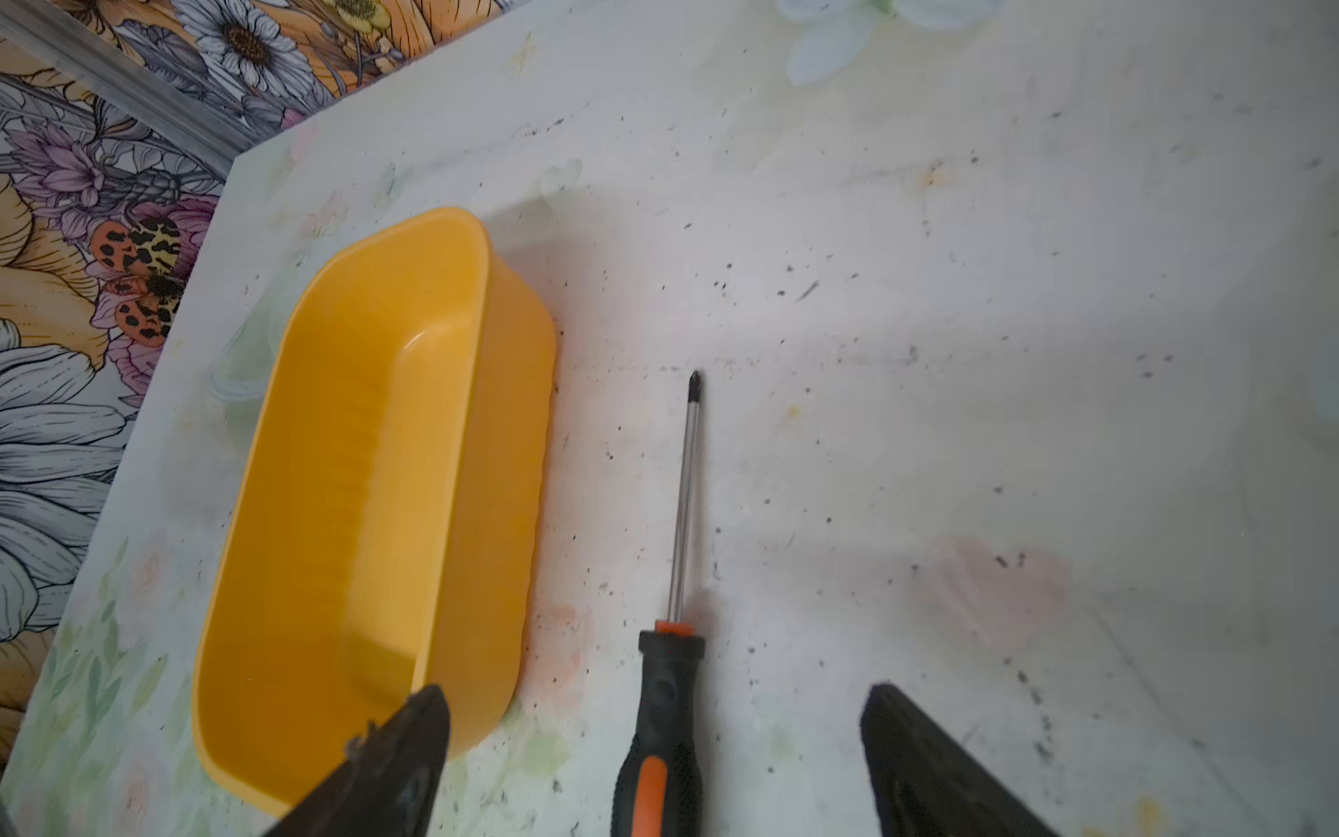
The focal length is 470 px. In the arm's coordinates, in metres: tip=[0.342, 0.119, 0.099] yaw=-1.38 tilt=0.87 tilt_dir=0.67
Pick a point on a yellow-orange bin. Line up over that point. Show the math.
Yellow-orange bin: pixel (361, 507)
Spot straight below the gripper: (779, 644)
Gap right in the picture ~ -0.250 m
Gap up in the picture ~ 0.059 m
Picture right, in the arm's axes = (cos(yaw), sin(yaw)) = (cos(-1.38), sin(-1.38)) = (0.190, -0.982)
Picture up, in the arm's axes = (-sin(yaw), cos(yaw)) = (0.982, 0.190)
Move = gap right * picture right + gap up * picture up = -0.250 * (0.190, -0.982) + 0.059 * (0.982, 0.190) = (0.010, 0.257) m
New position = tip + move = (0.342, 0.119) + (0.010, 0.257) = (0.352, 0.376) m
Length of the move = sqrt(0.010**2 + 0.257**2) = 0.257 m
Already lined up (within 0.02 m)? 0.257 >= 0.02, so no
